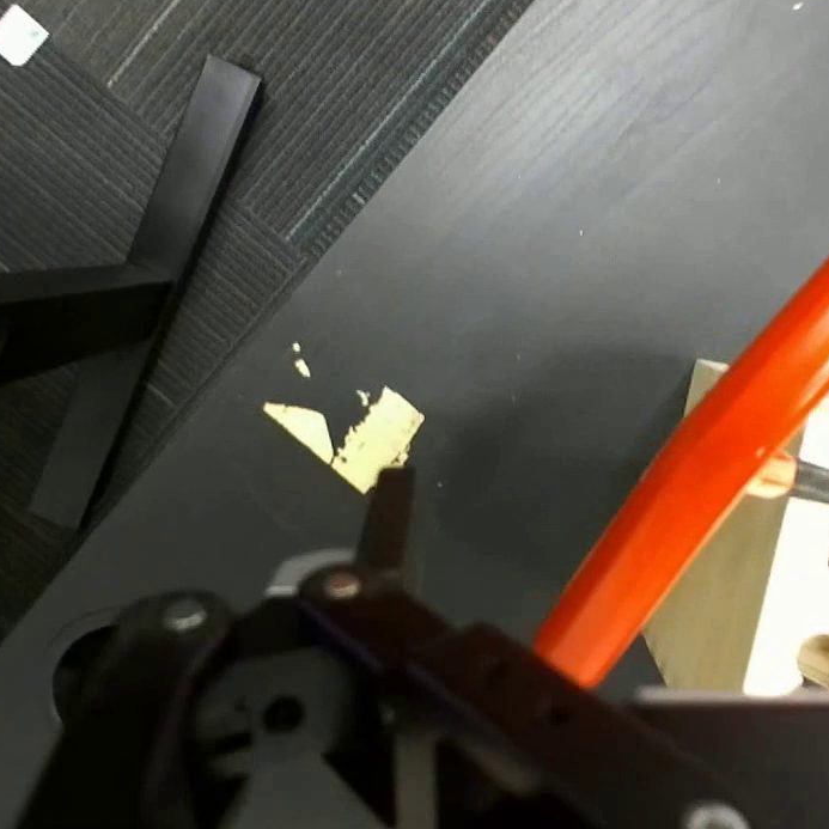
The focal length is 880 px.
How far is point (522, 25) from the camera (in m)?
0.40
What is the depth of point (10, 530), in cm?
115.9
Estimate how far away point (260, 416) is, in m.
0.42
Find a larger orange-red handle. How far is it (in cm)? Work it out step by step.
Position in the image: (736, 445)
Opposite edges: (734, 361), (804, 422)
Span in the image = sqrt((804 - 734)^2 + (422 - 361)^2) = 93 px
Actual span: about 1.9 cm
Distance = focal length * actual span / span in the image = 880 * 1.9 / 93 = 18.0 cm
